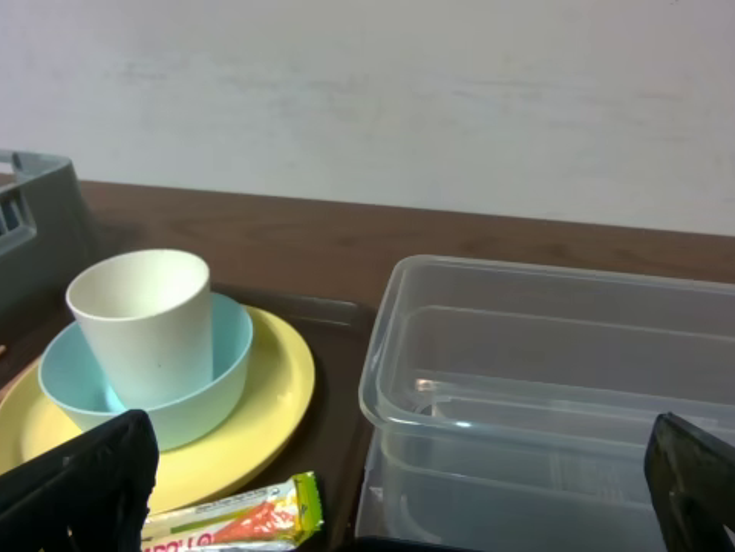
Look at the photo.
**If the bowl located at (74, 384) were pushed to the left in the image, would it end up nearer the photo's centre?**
no

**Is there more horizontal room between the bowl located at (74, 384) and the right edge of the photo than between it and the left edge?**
yes

